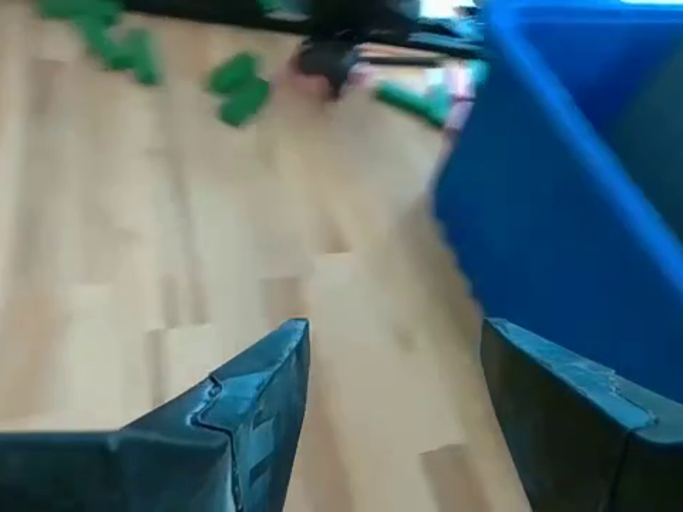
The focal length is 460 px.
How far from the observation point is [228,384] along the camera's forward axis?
7.1 cm

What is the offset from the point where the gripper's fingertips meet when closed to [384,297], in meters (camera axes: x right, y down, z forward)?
(0.025, 0.018, 0.295)

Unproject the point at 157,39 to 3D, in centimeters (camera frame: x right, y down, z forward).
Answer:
(-20.2, -23.8, 50.7)

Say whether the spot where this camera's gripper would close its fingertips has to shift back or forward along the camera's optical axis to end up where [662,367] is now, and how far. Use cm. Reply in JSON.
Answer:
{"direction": "forward", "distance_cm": 14.3}

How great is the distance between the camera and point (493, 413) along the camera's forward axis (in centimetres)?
37.1

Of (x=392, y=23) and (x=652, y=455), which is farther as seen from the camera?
(x=392, y=23)

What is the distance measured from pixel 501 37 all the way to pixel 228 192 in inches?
10.04

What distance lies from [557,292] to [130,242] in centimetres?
32.2

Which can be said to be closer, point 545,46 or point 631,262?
point 631,262

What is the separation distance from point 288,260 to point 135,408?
16.1 centimetres

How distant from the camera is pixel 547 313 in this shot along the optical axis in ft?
1.106

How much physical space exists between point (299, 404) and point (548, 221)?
274 millimetres

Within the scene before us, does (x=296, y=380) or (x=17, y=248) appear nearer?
(x=296, y=380)

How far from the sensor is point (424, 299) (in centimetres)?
41.7

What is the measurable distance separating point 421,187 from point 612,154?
0.201m

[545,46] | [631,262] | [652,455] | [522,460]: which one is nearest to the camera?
[652,455]

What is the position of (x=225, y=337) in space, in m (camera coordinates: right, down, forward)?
(-0.085, 0.060, 0.339)

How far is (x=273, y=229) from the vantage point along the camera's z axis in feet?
1.343

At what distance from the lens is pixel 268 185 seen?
0.436 meters

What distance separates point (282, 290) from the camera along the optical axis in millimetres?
377

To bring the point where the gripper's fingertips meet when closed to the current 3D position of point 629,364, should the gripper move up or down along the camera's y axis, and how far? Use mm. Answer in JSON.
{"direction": "down", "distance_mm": 48}

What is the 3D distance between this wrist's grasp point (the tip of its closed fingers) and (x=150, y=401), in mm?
247

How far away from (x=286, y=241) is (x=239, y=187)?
0.230ft

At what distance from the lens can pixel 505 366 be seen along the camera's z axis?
9.0cm

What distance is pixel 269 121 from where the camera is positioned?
489 millimetres

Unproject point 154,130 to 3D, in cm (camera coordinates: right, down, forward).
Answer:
(-17.5, -11.8, 43.3)

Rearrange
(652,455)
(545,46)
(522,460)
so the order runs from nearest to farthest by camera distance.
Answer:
(652,455) → (522,460) → (545,46)
